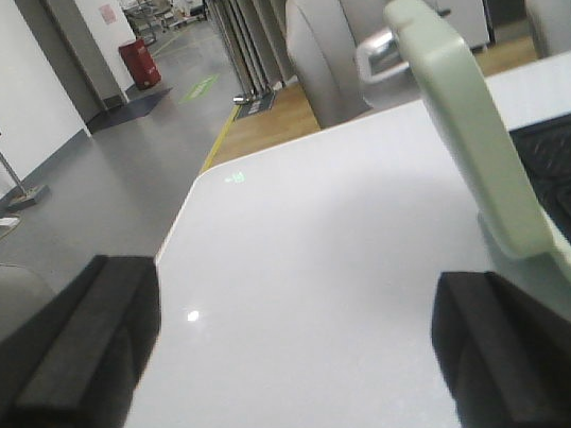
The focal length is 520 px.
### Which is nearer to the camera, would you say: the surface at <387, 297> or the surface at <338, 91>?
The surface at <387, 297>.

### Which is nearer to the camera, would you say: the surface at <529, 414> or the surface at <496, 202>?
The surface at <529, 414>.

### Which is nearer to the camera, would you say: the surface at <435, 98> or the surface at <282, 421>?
The surface at <435, 98>.

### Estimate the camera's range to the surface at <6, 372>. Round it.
Approx. 7 cm.

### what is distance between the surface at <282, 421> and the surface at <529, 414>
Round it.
Approx. 38 cm.

